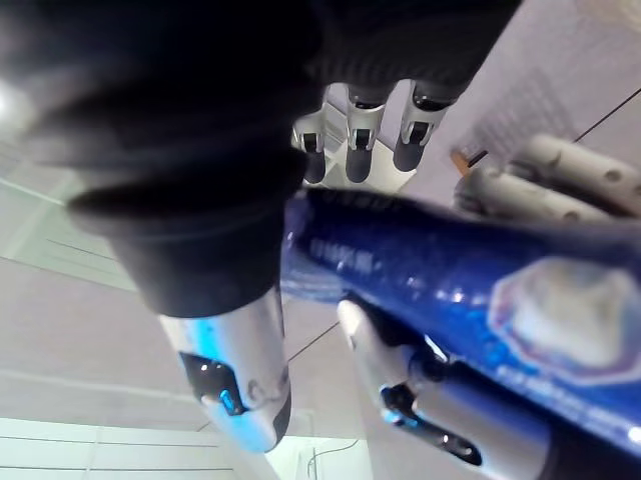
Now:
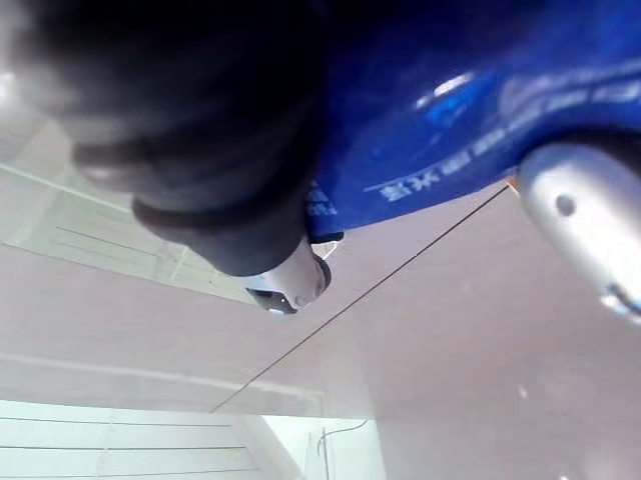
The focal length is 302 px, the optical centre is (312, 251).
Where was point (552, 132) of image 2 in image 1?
moved
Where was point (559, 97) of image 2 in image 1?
moved
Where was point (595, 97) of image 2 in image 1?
moved
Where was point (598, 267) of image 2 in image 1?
moved
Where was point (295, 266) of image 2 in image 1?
moved
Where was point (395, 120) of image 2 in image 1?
moved
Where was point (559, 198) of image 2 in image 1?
moved
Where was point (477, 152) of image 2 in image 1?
moved
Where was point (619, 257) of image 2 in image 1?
moved
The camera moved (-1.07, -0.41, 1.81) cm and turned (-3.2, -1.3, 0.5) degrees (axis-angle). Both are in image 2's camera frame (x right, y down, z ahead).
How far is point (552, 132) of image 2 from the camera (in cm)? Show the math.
Match in image 1: it moved, so can't triangulate
Depth ~ 10.7 cm
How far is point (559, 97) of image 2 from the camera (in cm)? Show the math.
Match in image 1: it moved, so can't triangulate
Depth ~ 10.5 cm
